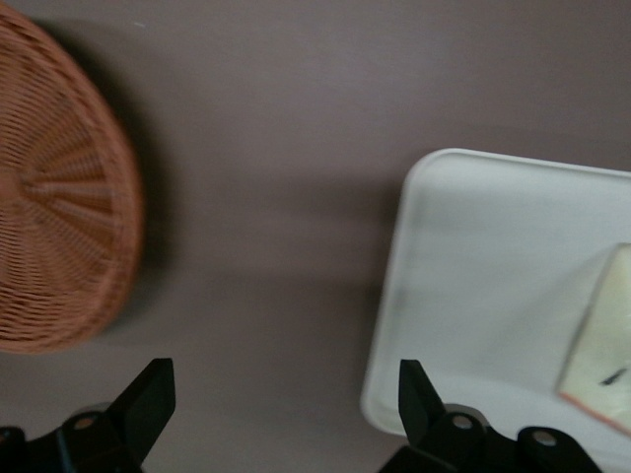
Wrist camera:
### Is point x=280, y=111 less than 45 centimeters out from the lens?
Yes.

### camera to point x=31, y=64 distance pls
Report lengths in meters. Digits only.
0.303

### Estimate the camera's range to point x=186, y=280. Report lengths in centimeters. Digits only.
35.5

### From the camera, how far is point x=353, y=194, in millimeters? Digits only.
311

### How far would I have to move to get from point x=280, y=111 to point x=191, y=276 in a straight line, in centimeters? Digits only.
16.9

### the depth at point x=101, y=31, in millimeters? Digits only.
301

